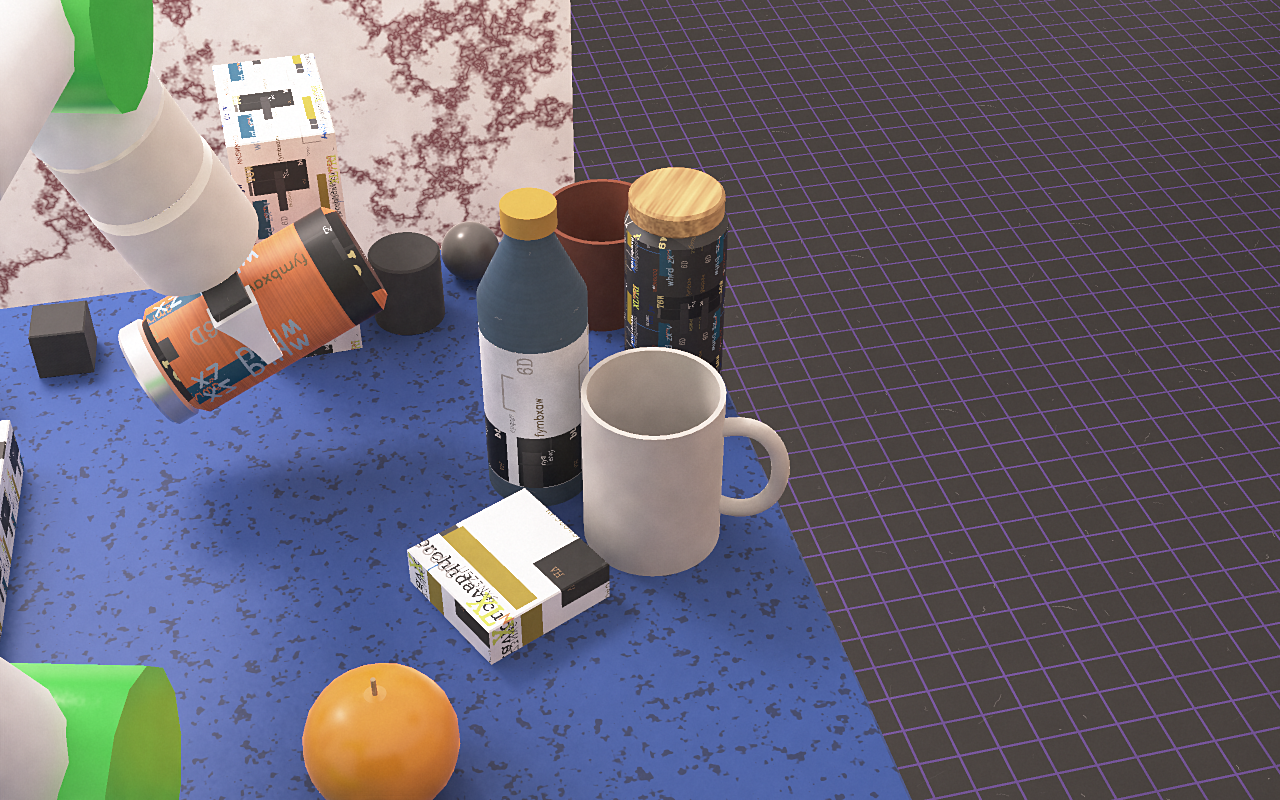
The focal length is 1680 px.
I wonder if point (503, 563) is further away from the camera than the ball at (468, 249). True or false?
False

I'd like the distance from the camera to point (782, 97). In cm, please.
256.0cm

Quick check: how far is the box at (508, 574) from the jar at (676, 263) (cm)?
20.7cm

